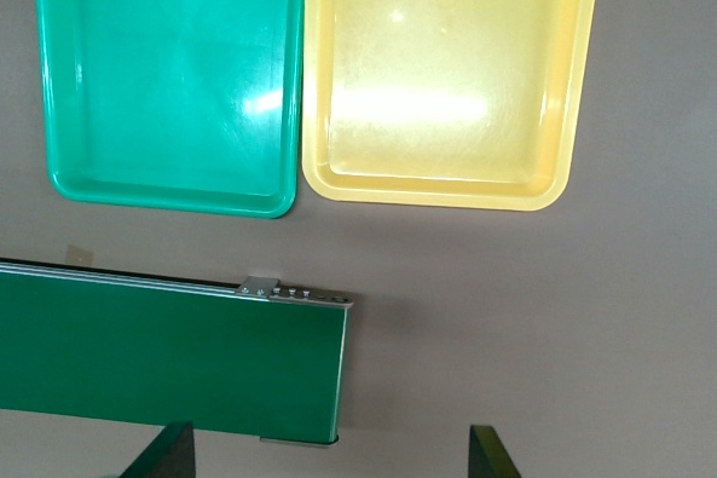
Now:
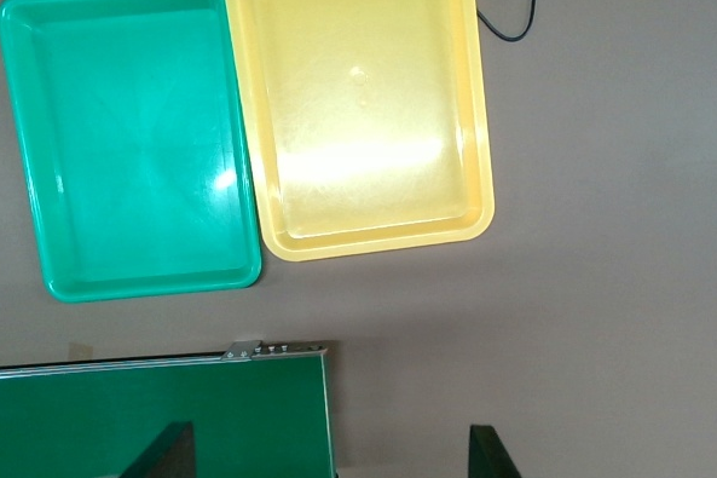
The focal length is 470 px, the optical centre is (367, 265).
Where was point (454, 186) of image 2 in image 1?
[525, 148]
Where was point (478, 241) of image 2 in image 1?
[539, 214]
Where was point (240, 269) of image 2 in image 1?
[269, 197]
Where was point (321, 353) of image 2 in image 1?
[345, 307]
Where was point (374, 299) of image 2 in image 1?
[410, 257]
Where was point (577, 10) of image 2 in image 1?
out of view
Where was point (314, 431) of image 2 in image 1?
[323, 388]
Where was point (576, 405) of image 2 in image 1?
[599, 408]
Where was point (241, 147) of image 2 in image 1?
[294, 55]
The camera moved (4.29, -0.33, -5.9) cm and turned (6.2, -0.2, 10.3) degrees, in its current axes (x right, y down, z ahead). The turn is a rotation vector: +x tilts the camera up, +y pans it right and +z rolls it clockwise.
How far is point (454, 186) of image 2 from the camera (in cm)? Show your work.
Same point in image 1: (525, 148)
Lens distortion: small
With the camera's turn undone = (525, 148) rotated by (-6.2, 0.2, -10.3) degrees = (505, 175)
Disparity in x = 505 - 454 = 51 px
Pixels from centre = 505 - 367 = 138 px
Depth = (focal length * move right - pixels from centre * move ahead) / disparity = (470 * 4.29 - 138 * (-5.9)) / 51 = (2016.3 - (-814.2)) / 51 = 2830.5 / 51 = 55.5 cm
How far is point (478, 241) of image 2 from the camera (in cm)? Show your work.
Same point in image 1: (539, 214)
Lens distortion: small
With the camera's turn undone = (539, 214) rotated by (-6.2, 0.2, -10.3) degrees = (532, 235)
Disparity in x = 532 - 478 = 54 px
Pixels from centre = 532 - 367 = 165 px
Depth = (focal length * move right - pixels from centre * move ahead) / disparity = (470 * 4.29 - 165 * (-5.9)) / 54 = (2016.3 - (-973.5)) / 54 = 2989.8 / 54 = 55.4 cm
